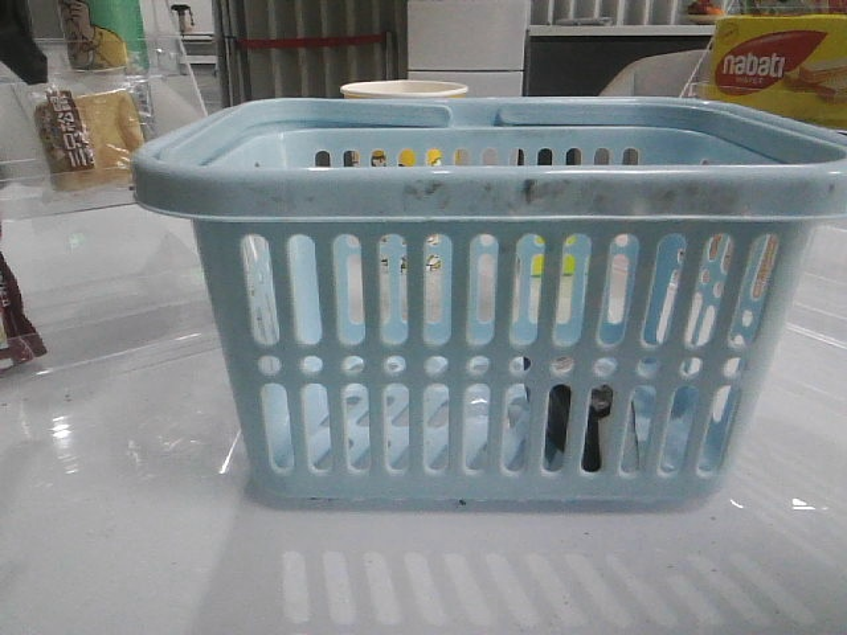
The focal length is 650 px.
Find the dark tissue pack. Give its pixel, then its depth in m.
(590, 461), 0.326 m
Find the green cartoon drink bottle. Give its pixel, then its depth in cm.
(99, 35), 56.1 cm
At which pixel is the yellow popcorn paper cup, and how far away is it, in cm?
(391, 87), 67.7 cm
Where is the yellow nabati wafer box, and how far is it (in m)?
(790, 68), 0.591 m
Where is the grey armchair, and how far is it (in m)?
(683, 74), 1.657 m
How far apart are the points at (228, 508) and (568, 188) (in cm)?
24.0
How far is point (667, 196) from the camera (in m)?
0.24
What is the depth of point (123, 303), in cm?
59.1
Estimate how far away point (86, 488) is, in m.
0.36
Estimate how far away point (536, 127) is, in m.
0.44
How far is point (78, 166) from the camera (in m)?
0.52
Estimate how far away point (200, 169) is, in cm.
24.2
